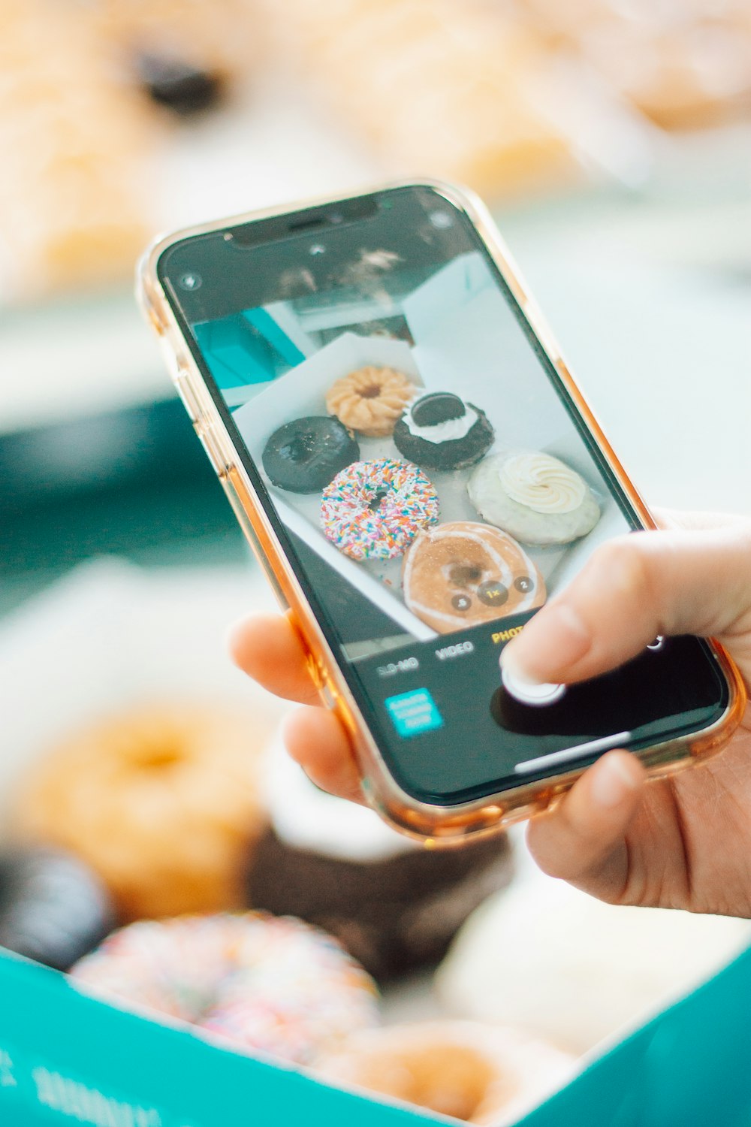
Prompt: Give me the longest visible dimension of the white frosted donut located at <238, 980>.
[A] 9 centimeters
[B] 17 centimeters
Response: [A] 9 centimeters

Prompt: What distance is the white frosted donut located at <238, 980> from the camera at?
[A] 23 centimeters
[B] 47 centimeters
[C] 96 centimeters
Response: [B] 47 centimeters

